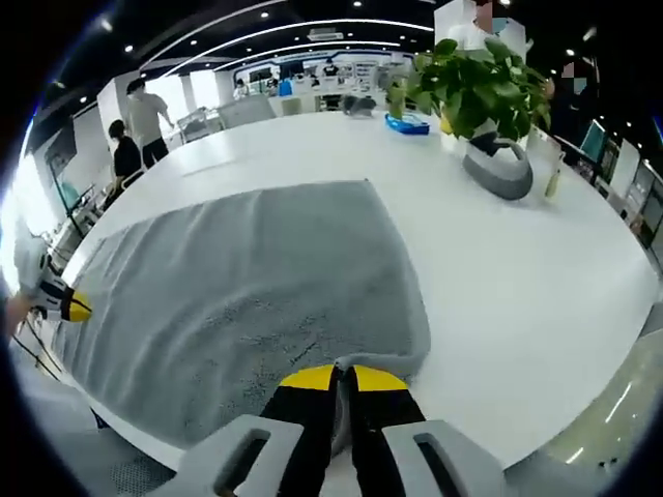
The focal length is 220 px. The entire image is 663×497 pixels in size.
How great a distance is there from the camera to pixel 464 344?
12.0cm

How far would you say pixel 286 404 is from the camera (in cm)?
6.6

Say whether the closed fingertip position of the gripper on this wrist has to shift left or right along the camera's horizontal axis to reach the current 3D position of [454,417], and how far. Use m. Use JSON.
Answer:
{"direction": "right", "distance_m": 0.058}

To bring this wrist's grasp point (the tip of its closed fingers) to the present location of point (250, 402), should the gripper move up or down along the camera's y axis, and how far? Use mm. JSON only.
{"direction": "down", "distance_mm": 26}

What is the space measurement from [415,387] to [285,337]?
8.6 cm

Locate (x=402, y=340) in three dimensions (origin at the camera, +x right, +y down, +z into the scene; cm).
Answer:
(3.9, 4.9, 12.1)

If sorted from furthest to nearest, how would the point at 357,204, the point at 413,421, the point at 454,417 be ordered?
the point at 357,204
the point at 454,417
the point at 413,421

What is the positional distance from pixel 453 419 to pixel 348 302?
10.4 cm

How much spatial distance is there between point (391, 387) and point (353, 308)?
6.3cm

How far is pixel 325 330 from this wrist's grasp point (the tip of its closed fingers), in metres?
0.022

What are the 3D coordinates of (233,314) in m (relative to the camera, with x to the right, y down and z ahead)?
(-0.072, 0.039, 0.136)

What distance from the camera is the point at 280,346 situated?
0.123 m

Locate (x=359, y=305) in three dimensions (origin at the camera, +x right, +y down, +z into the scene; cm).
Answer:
(1.4, 3.0, 13.7)

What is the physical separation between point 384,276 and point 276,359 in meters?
0.091

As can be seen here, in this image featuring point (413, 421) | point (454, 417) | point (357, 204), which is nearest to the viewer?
point (413, 421)

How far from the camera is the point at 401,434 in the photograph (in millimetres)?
49

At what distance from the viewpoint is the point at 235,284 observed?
154 millimetres

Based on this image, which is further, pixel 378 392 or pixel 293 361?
pixel 293 361

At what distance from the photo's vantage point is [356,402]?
7.1 cm

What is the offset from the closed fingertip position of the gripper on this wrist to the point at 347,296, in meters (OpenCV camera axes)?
(-0.005, -0.030, 0.015)

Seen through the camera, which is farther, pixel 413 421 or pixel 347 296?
pixel 347 296

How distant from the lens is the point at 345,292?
0.145 metres

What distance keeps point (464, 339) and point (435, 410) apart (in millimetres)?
52

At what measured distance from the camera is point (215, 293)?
0.150m

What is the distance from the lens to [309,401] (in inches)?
2.73

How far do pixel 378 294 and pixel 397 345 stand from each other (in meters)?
0.037
